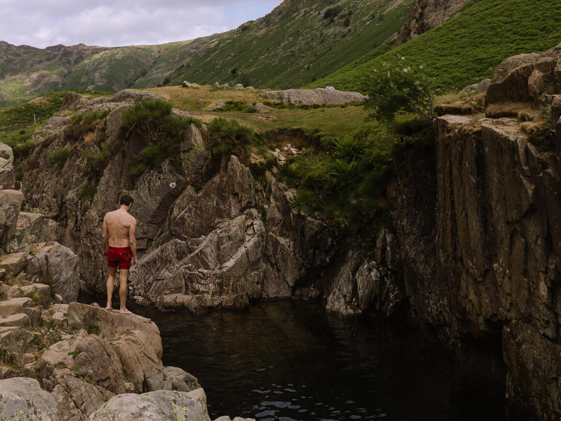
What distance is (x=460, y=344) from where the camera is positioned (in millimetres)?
21630

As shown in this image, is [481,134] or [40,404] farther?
[481,134]

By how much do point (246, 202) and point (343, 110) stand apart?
15.9 meters

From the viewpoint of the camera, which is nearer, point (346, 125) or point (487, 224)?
point (487, 224)

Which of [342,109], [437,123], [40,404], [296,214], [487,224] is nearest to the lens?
[40,404]

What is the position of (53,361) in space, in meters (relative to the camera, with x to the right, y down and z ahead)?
(-5.44, 3.62, 12.29)

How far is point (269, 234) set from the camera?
3436cm

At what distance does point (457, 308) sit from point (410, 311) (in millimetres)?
6098

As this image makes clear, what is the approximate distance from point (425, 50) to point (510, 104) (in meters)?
47.7

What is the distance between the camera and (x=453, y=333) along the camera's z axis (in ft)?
72.4

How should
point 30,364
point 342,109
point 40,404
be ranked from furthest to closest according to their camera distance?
point 342,109
point 30,364
point 40,404

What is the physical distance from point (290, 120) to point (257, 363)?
26818 millimetres

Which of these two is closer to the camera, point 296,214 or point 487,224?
point 487,224

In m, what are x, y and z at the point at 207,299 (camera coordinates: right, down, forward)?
(-4.54, 5.55, 31.67)

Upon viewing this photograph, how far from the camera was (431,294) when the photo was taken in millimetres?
24516

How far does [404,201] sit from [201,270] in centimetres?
1358

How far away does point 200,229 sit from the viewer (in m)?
34.8

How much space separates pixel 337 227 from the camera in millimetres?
33091

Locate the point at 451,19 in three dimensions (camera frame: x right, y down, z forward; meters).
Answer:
(24.16, -27.00, 71.61)

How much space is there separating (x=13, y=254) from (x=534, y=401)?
1795 centimetres

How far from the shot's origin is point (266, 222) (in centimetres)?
3480

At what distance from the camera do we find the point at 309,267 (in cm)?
3349

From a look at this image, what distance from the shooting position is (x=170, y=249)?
34.5 m
